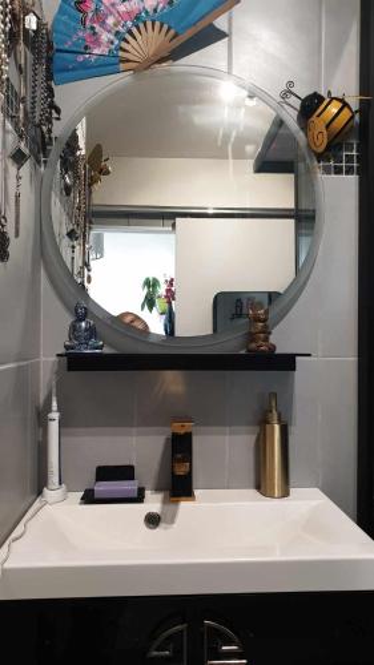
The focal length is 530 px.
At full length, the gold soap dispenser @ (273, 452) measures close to 18.5 centimetres.
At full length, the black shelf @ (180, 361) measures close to 42.5 centimetres.
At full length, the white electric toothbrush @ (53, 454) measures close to 21.8 centimetres.
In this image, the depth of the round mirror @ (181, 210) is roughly 96.4 centimetres.
